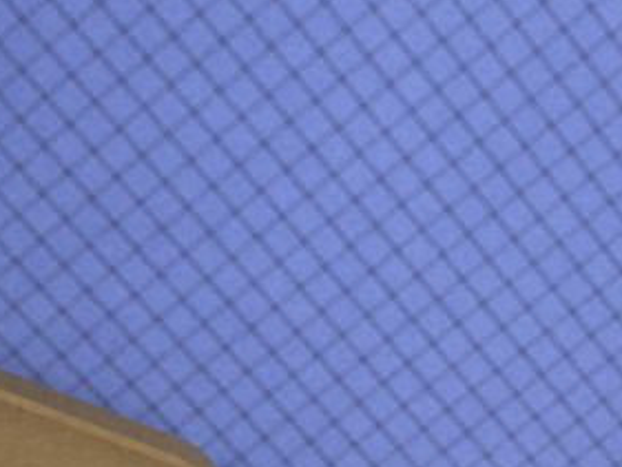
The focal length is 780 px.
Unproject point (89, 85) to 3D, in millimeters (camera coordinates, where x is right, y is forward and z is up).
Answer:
(-75, 281, 52)

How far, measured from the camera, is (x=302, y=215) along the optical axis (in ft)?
0.93

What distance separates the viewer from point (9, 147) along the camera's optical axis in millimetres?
287

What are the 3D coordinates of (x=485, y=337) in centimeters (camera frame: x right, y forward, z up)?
(6.6, 28.3, -3.9)

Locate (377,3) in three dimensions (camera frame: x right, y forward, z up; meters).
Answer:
(0.024, 0.268, 0.080)

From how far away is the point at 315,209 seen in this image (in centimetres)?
28.1

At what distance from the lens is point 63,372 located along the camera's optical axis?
29.9cm

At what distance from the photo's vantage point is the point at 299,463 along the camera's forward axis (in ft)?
0.97

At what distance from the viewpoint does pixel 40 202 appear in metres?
0.29

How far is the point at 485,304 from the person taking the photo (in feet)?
0.92

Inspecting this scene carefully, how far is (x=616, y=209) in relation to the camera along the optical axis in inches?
10.70

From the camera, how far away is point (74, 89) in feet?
0.92
